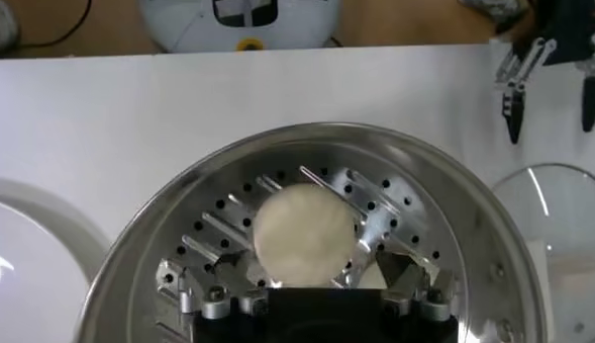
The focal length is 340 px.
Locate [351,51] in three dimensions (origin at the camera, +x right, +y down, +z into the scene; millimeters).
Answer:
(67, -151, 424)

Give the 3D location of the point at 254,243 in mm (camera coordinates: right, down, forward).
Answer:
(-34, 56, 260)

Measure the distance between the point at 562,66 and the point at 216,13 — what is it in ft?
2.509

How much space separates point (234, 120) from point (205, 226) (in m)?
0.178

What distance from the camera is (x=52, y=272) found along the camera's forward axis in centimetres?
35.7

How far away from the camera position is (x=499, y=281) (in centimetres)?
25.4

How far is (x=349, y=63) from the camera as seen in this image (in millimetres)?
424

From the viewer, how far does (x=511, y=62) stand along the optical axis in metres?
0.386

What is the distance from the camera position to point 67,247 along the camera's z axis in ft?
1.162

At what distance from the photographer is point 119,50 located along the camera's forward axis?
1103mm

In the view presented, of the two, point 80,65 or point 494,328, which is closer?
point 494,328

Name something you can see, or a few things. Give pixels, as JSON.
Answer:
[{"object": "baozi", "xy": [305, 234]}]

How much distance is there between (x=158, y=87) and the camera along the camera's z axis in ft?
1.267

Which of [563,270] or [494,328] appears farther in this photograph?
[563,270]

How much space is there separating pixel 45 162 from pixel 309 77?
314 mm

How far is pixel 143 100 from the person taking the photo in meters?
0.384

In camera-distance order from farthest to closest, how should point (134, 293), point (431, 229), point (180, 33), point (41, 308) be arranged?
1. point (180, 33)
2. point (41, 308)
3. point (431, 229)
4. point (134, 293)

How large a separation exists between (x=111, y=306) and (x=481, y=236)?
0.268 m
